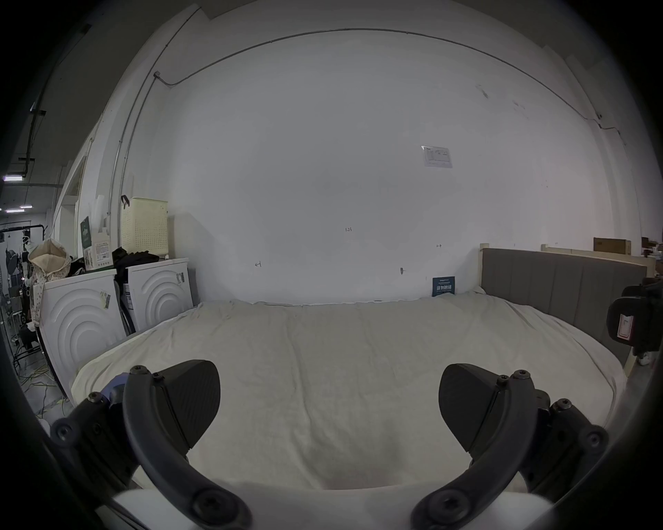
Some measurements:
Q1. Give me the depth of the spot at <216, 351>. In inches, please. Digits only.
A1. 23.3

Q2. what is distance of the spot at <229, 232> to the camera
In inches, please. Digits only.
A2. 51.8

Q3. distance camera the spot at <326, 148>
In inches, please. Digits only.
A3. 46.5

